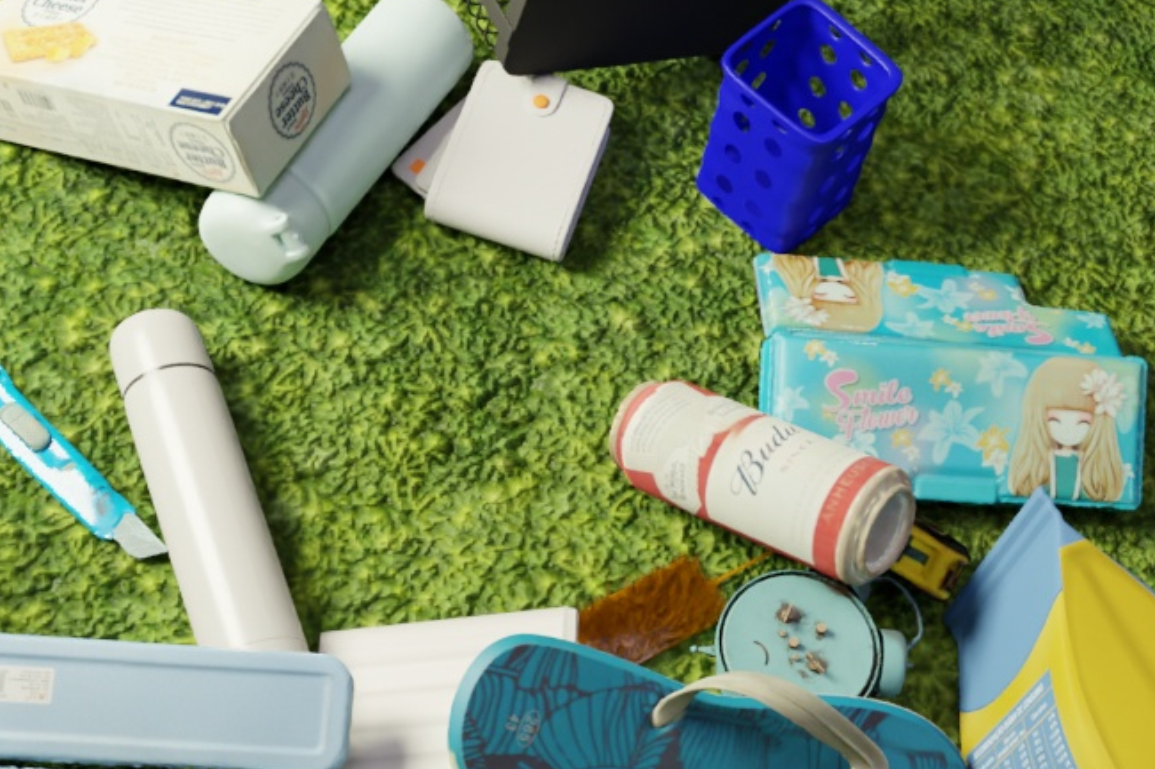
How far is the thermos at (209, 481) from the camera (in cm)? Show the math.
Edge pixels: (140, 310), (255, 651)
True size parallel to the image plane ≈ 19.1 cm
Apparent size = √((255 - 140)² + (651 - 310)²) = 360 px
Focal length ≈ 1630 px
Distance from the camera = focal length · true size / apparent size = 1630 · 19.1 / 360 = 86.5 cm
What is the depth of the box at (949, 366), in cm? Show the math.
Edge pixels: (761, 371), (1145, 395)
True size parallel to the image plane ≈ 22.9 cm
Apparent size = √((1145 - 761)² + (395 - 371)²) = 385 px
Distance from the camera = focal length · true size / apparent size = 1630 · 22.9 / 385 = 97.0 cm
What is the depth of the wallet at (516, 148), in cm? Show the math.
Edge pixels: (397, 159), (576, 224)
True size parallel to the image plane ≈ 11.7 cm
Apparent size = √((576 - 397)² + (224 - 159)²) = 190 px
Distance from the camera = focal length · true size / apparent size = 1630 · 11.7 / 190 = 100.4 cm
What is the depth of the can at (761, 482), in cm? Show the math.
Edge pixels: (615, 416), (908, 540)
True size parallel to the image plane ≈ 17.3 cm
Apparent size = √((908 - 615)² + (540 - 416)²) = 318 px
Distance from the camera = focal length · true size / apparent size = 1630 · 17.3 / 318 = 88.7 cm
